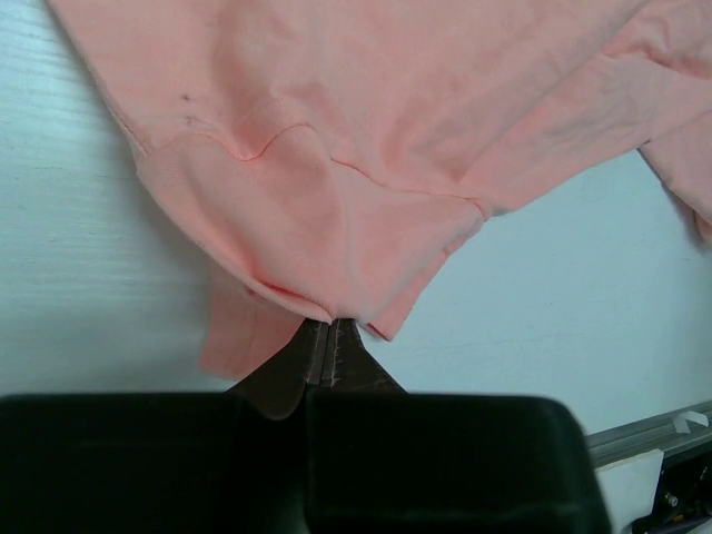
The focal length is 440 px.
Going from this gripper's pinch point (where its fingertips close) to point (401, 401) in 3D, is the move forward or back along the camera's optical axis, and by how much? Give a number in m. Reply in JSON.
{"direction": "back", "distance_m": 0.115}

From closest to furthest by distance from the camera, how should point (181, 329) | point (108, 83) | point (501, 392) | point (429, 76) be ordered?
point (108, 83) < point (181, 329) < point (429, 76) < point (501, 392)

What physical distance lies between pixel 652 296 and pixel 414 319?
26.4 centimetres

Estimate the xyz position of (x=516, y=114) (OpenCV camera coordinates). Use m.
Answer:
(0.098, -0.091, 0.251)

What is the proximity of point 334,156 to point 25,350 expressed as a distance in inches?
5.83

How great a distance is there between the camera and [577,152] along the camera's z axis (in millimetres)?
290

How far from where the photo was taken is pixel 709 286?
1.419 ft

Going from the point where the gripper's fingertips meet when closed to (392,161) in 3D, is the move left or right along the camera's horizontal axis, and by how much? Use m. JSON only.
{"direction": "right", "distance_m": 0.028}

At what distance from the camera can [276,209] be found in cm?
17.2

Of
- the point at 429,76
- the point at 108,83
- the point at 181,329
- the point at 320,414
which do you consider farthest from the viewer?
the point at 429,76

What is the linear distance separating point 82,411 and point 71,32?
17.1 cm

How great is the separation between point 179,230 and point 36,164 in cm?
5.6

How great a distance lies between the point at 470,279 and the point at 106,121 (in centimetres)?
21.0

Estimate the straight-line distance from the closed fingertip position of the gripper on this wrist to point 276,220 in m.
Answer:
0.047

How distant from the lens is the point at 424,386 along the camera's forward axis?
0.270m

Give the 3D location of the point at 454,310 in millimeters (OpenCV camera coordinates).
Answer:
(66, 25, 272)

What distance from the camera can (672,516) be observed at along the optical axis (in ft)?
1.541

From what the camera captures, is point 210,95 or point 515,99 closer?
point 210,95

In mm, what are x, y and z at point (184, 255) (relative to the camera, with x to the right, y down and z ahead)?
(-71, -7, 190)

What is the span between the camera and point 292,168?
0.585 ft

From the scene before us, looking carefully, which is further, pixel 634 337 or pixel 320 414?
pixel 634 337

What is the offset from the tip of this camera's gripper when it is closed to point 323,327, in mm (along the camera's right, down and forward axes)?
(-2, -1, -25)

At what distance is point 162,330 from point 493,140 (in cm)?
20.1

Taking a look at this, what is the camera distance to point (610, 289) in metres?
0.350

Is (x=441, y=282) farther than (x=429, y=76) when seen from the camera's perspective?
Yes

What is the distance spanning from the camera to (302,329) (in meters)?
0.121

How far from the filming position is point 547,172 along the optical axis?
28.0 centimetres
